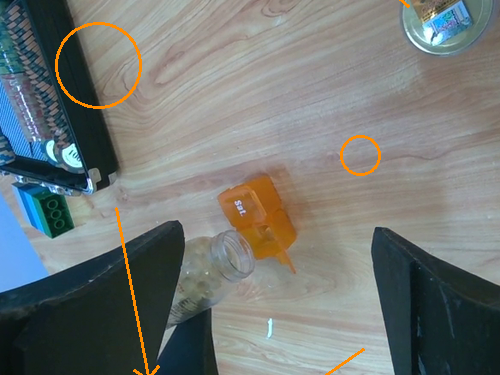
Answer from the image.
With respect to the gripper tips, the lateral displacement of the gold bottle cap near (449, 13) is 3 inches right.
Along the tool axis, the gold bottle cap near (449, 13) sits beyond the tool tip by 3 inches.
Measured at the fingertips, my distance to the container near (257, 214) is 5 inches.
